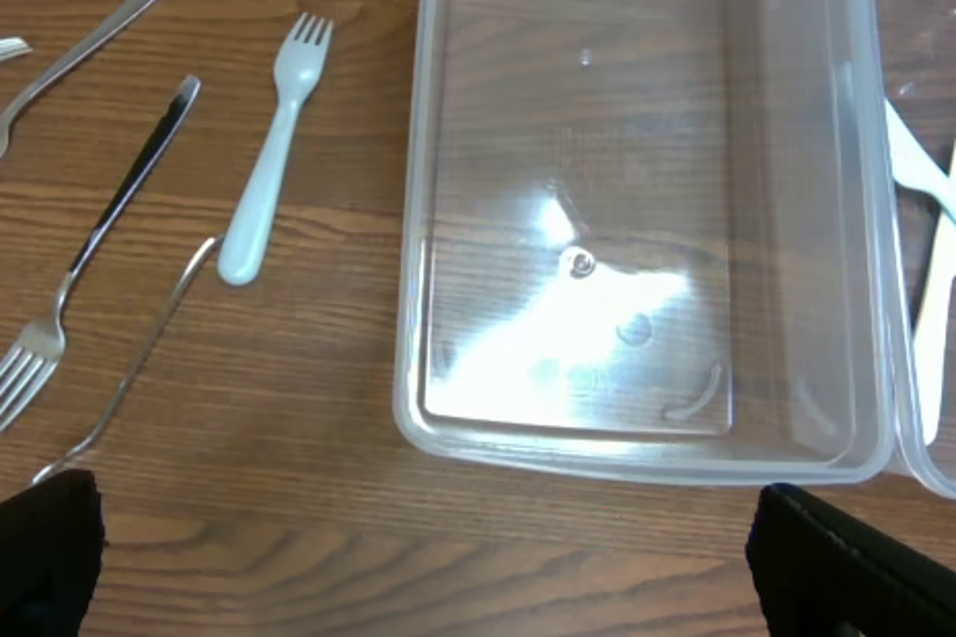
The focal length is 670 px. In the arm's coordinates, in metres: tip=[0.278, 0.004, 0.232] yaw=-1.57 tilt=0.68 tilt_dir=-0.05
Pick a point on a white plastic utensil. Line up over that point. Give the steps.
White plastic utensil: at (950, 253)
Spot straight below the gripper: (406, 447)
Error right in the image: about 0.290 m
Error up in the image: about 0.104 m
Image right, in the arm's axes = (cos(yaw), sin(yaw)) = (cos(-1.57), sin(-1.57)) = (0.001, -1.000)
Image up, in the arm's axes = (-sin(yaw), cos(yaw)) = (1.000, 0.001)
Move = error right * image right + error up * image up = 0.290 * (0.001, -1.000) + 0.104 * (1.000, 0.001) = (0.104, -0.290) m
New position = tip + move = (0.278, 0.004) + (0.104, -0.290) = (0.382, -0.286) m
Length of the move = sqrt(0.104^2 + (-0.290)^2) = 0.308 m
Lined up before the move (within 0.02 m)? 0.308 >= 0.02, so no
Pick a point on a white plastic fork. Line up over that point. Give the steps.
White plastic fork: at (297, 70)
Spot straight below the gripper: (406, 447)
Error right in the image: about -0.064 m
Error up in the image: about 0.199 m
Image right, in the arm's axes = (cos(yaw), sin(yaw)) = (cos(-1.57), sin(-1.57)) = (0.001, -1.000)
Image up, in the arm's axes = (-sin(yaw), cos(yaw)) = (1.000, 0.001)
Move = error right * image right + error up * image up = -0.064 * (0.001, -1.000) + 0.199 * (1.000, 0.001) = (0.199, 0.064) m
New position = tip + move = (0.278, 0.004) + (0.199, 0.064) = (0.477, 0.068) m
Length of the move = sqrt(0.199^2 + 0.064^2) = 0.209 m
Lined up before the move (within 0.02 m)? 0.209 >= 0.02, so no
